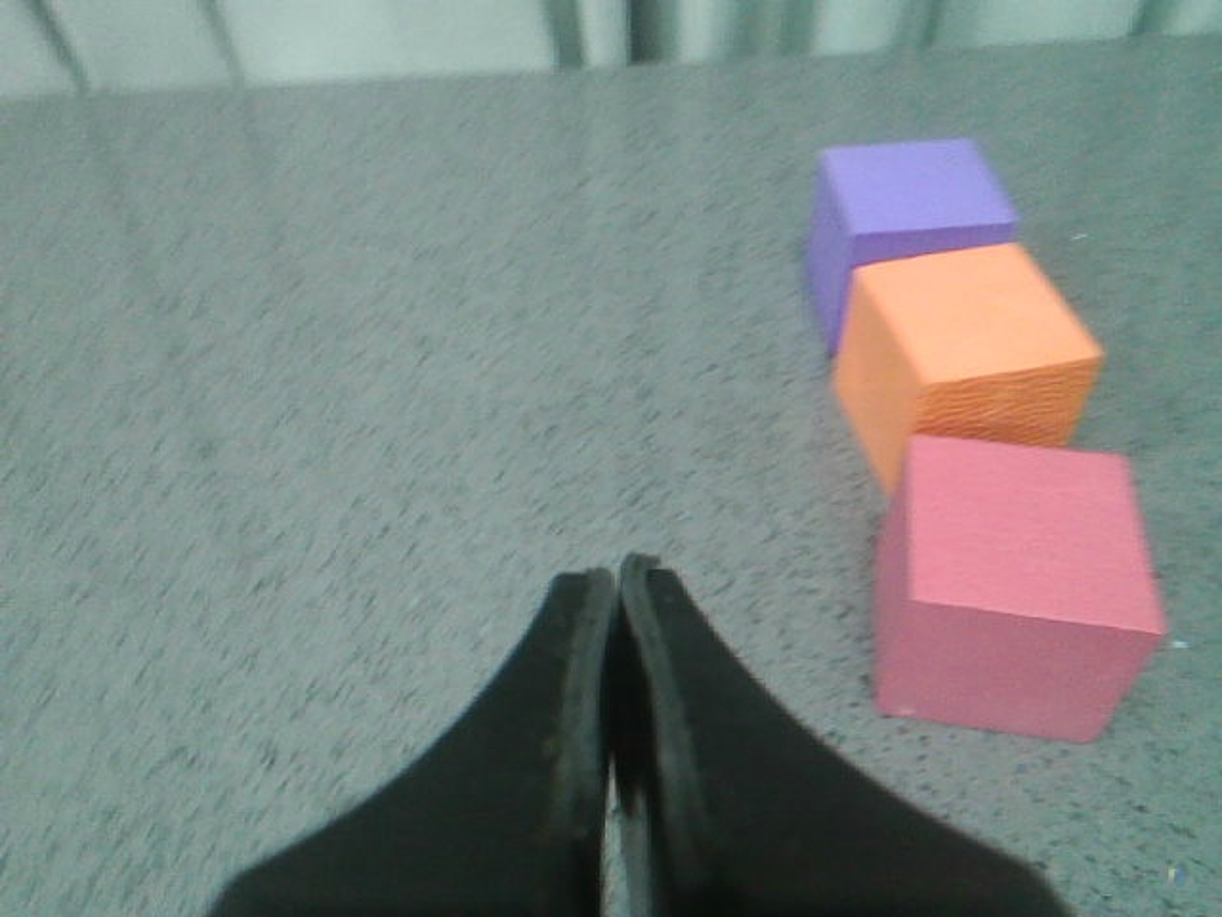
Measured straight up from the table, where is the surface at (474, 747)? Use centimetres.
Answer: 19.3
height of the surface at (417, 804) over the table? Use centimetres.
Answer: 19.9
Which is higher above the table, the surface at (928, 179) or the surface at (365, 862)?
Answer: surface at (365, 862)
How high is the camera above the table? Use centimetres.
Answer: 26.3
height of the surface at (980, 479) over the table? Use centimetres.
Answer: 5.8
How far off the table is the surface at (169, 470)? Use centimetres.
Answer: 0.0
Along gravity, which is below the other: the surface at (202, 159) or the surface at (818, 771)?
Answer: surface at (202, 159)
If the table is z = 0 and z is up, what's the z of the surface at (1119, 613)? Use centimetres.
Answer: 5.9
